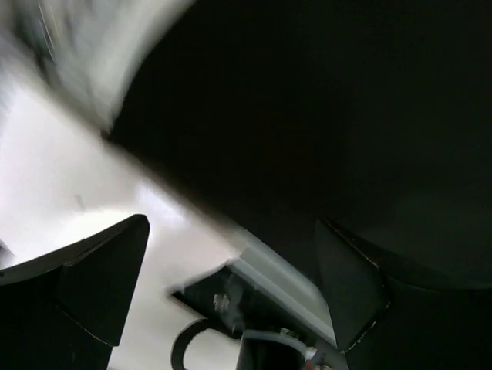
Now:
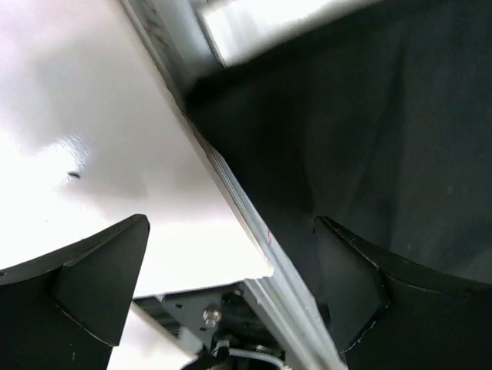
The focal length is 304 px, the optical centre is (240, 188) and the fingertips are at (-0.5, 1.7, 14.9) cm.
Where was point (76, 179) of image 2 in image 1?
[78, 199]
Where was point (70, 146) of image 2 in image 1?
[65, 175]
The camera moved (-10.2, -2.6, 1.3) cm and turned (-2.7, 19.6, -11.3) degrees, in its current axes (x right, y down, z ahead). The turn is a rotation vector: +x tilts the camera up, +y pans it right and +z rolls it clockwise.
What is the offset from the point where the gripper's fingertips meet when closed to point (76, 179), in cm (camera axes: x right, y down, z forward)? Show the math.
In image 1: (78, 199)
Lens distortion: small
Corrected for the turn = (78, 199) rotated by (2.7, -19.6, 11.3) degrees = (-90, 131)
Shift in x = -90 - 76 = -166 px
Pixels from centre = -90 - 240 = -330 px
Depth = (focal length × move right - pixels from centre × move ahead) / shift = (304 × (-10.2) - (-330) × 1.3) / (-166) = (-3100.8 - (-429)) / (-166) = -2671.8 / (-166) = 16.1 cm
Right of the camera = (x - centre x) × depth / focal length = (76 - 240) × 16.1 / 304 = -8.7 cm
Down from the camera = (y - centre y) × depth / focal length = (179 - 188) × 16.1 / 304 = -0.5 cm
Offset = (right, down, depth) - fingertips = (-8.7, -0.5, 16.1) - (-0.5, 1.7, 14.9) = (-8.2, -2.2, 1.2) cm
Would closing now pinch that exact spot? no
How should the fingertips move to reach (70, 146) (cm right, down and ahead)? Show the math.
In image 1: (65, 175)
Lens distortion: small
Corrected for the turn = (65, 175) rotated by (2.7, -19.6, 11.3) degrees = (-107, 95)
Shift in x = -107 - 70 = -177 px
Pixels from centre = -107 - 240 = -347 px
Depth = (focal length × move right - pixels from centre × move ahead) / shift = (304 × (-10.2) - (-347) × 1.3) / (-177) = (-3100.8 - (-451.1)) / (-177) = -2649.7 / (-177) = 15.0 cm
Right of the camera = (x - centre x) × depth / focal length = (70 - 240) × 15.0 / 304 = -8.4 cm
Down from the camera = (y - centre y) × depth / focal length = (146 - 188) × 15.0 / 304 = -2.1 cm
Offset = (right, down, depth) - fingertips = (-8.4, -2.1, 15.0) - (-0.5, 1.7, 14.9) = (-7.9, -3.8, 0.1) cm
Would closing now pinch that exact spot? no
